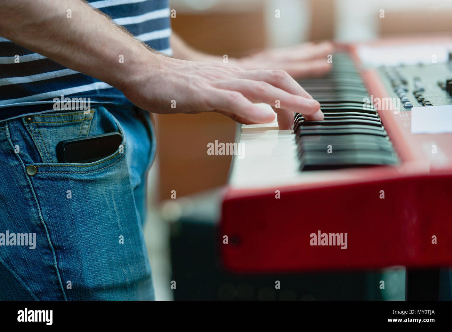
Quick one: depth of pixel column 428, row 144 (inches)? Roughly is fine.
=> About 23 in
Quick one: depth of the black smartphone in pocket (inches)? Roughly is fine.
=> About 27 in
Quick one: depth of pixel column 231, row 102 (inches)? Roughly is fine.
=> About 24 in
Quick one: depth of pixel column 384, row 243 (inches)? Roughly is fine.
=> About 21 in
Quick one: depth of pixel column 442, row 135 (inches)? Roughly is fine.
=> About 24 in
Straight-line distance, the black smartphone in pocket at column 88, row 148 to pixel column 384, row 243 (inches)? Roughly is fine.
=> About 13 in
Now find how far pixel column 442, row 135 is from pixel column 428, row 144. I need it in inches. Roughly is fine.
=> About 1 in
